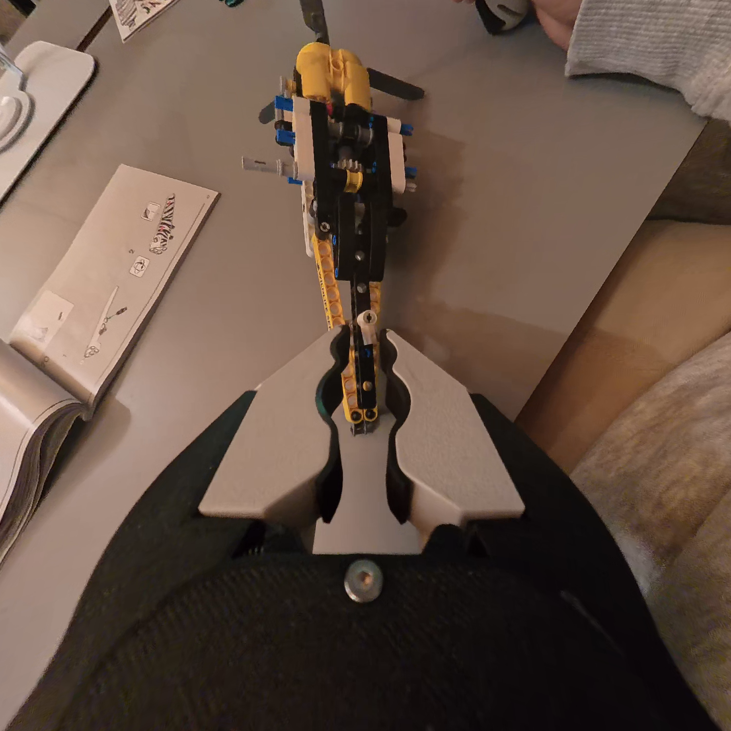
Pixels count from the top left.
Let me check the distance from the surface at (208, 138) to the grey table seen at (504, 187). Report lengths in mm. about 248 mm
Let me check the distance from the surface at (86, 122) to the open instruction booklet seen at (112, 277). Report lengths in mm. about 206 mm
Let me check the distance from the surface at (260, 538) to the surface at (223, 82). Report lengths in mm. about 376 mm
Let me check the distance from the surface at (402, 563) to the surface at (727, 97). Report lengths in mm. about 244 mm
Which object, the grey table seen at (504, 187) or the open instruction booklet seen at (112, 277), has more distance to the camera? the open instruction booklet
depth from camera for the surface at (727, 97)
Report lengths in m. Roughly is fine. about 0.14 m
